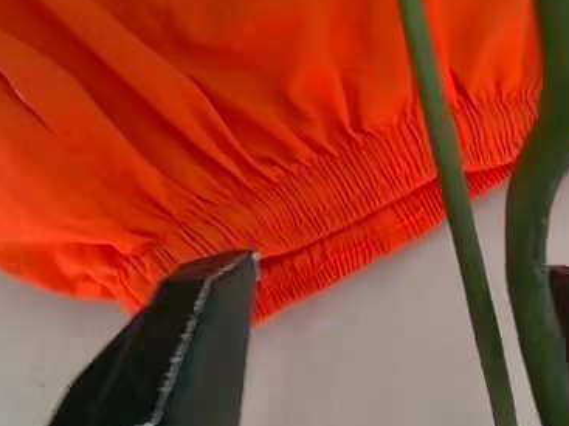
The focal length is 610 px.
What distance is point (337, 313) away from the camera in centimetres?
24.6

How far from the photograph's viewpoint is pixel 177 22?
0.235m

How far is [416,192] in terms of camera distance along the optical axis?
0.787 feet

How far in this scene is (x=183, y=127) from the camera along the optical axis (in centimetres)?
21.6

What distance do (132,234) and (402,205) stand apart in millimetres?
102

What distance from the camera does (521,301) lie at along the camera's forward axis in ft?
0.265

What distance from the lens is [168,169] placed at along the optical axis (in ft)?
0.703

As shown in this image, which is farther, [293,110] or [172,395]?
[293,110]

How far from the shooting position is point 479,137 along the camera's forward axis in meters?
0.239

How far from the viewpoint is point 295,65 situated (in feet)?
0.775

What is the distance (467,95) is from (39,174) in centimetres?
15.8

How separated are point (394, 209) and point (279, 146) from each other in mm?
51

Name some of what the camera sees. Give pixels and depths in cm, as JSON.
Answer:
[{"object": "waistband", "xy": [335, 200], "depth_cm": 23.3}]

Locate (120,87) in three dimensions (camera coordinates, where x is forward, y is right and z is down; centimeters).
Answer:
(21.8, -5.5, -4.3)

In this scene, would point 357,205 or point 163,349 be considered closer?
point 163,349

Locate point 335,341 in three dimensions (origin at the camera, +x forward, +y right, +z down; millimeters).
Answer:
(244, 21, 51)

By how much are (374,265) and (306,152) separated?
0.056 meters
